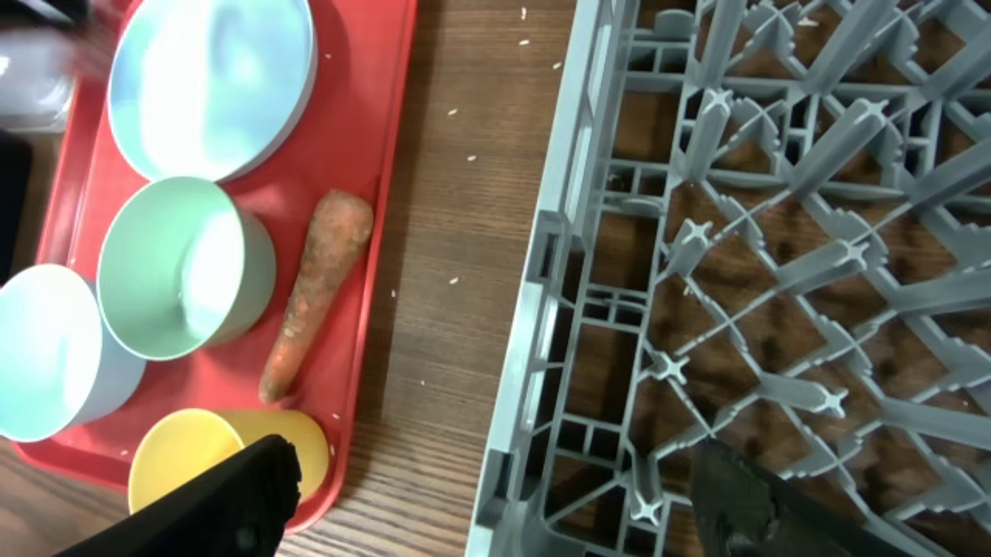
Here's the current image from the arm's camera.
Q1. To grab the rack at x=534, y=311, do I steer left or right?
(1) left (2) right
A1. 2

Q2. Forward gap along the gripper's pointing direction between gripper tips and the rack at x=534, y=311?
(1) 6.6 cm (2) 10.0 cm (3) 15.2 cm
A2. 2

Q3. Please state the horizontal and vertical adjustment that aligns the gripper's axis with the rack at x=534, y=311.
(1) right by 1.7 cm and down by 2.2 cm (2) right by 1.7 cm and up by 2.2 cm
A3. 1

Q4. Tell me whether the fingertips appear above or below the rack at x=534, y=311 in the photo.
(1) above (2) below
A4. 2

